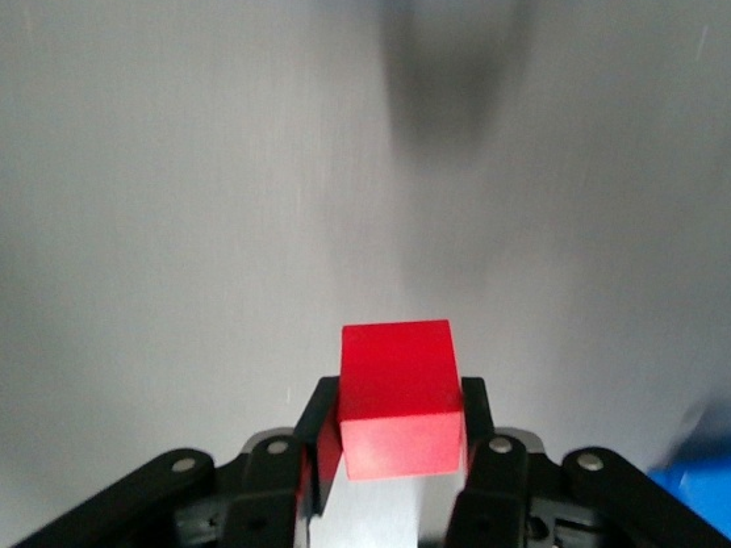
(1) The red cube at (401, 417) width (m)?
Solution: Approx. 0.034 meters.
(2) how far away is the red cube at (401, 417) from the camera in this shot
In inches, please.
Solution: Approx. 5.4 inches.
